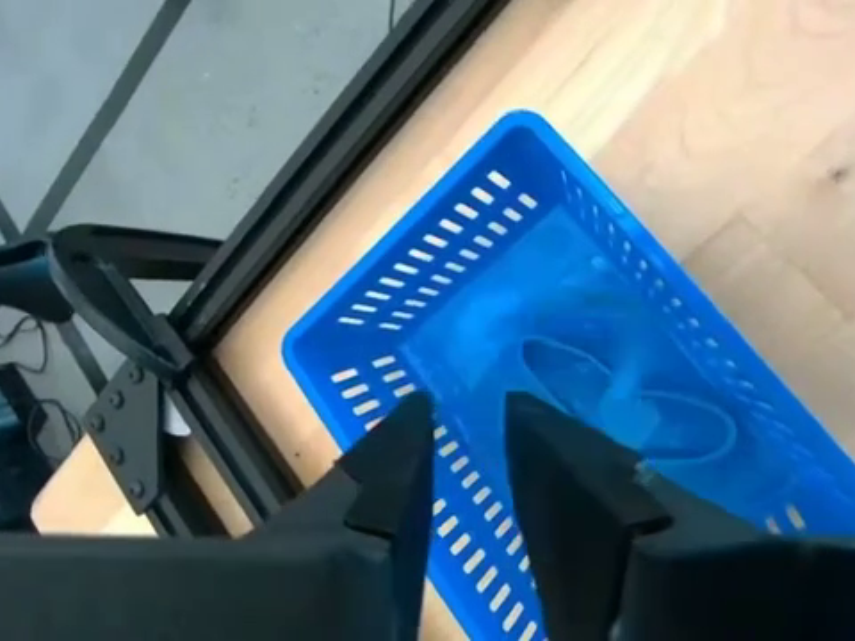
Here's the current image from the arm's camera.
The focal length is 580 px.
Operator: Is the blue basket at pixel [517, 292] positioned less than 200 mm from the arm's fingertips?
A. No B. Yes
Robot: B.
